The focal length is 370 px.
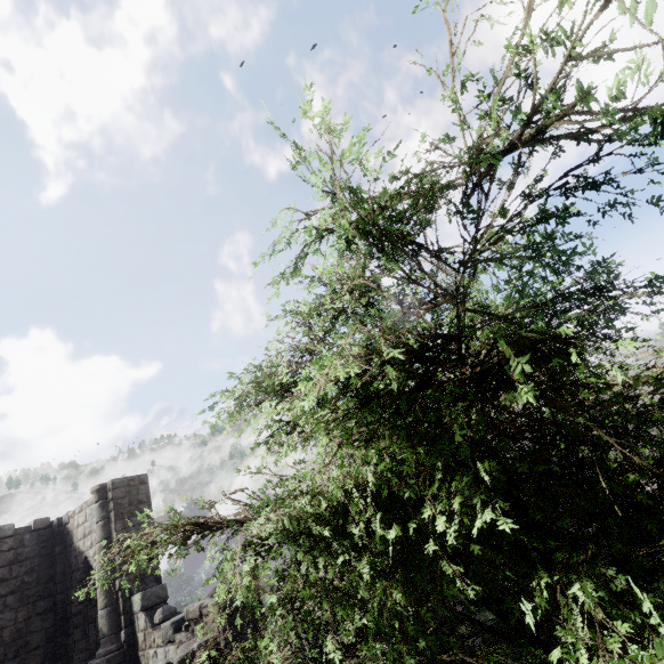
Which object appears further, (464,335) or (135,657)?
(135,657)

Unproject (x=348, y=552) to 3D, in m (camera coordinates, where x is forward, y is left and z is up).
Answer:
(3.55, -0.17, -2.10)

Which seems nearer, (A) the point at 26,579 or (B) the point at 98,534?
(B) the point at 98,534

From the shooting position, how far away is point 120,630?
1118 centimetres

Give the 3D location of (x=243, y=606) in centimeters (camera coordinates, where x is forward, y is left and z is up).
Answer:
(924, 218, -677)

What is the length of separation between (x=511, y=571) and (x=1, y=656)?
56.9 ft

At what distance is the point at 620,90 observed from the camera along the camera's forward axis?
5.86 feet

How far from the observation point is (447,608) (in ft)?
19.7

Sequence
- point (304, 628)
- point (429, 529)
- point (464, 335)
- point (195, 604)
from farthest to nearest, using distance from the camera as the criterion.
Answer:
point (195, 604) → point (304, 628) → point (429, 529) → point (464, 335)

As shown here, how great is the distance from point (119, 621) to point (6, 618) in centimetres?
517

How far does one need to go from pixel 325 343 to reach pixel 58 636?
16.5 m

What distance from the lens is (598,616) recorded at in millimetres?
2536

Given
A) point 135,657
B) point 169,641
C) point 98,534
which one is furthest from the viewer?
point 98,534

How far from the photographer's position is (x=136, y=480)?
1335 centimetres

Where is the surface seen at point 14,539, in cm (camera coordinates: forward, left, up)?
(1395, 1189, -770)

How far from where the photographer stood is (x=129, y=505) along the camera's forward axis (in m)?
12.8

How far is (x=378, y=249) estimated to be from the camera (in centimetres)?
215

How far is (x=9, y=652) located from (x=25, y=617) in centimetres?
91

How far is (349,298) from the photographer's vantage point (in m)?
4.31

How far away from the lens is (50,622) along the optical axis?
13.6 metres

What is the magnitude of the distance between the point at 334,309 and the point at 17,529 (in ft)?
55.2

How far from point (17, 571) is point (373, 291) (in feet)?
61.0

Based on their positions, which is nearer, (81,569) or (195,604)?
(195,604)
